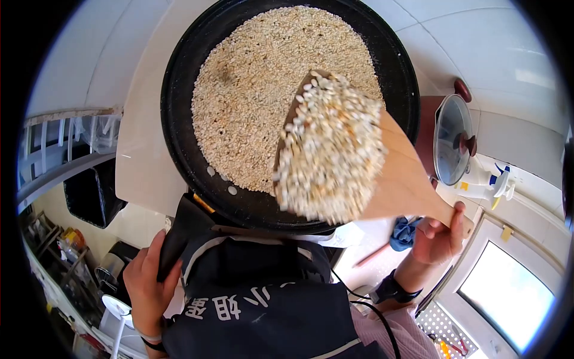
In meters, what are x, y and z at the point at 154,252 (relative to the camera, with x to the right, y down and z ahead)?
(-0.170, 0.081, 0.160)

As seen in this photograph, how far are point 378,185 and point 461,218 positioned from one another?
145 mm

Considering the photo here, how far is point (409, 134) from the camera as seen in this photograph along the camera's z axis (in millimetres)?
229

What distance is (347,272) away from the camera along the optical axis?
21.00 inches

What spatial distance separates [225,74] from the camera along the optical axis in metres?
0.183

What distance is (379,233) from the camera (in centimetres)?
52.8

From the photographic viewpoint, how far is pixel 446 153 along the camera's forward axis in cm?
37.6

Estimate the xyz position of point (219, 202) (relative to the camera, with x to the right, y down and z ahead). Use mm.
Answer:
(-89, 20, 196)

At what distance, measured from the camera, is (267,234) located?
0.328 m

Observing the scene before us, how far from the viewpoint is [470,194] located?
39.8 cm

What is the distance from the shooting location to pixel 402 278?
0.246 metres

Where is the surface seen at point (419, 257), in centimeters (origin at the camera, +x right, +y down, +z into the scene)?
(17.7, 10.6, 20.9)

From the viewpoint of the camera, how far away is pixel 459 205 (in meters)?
0.161
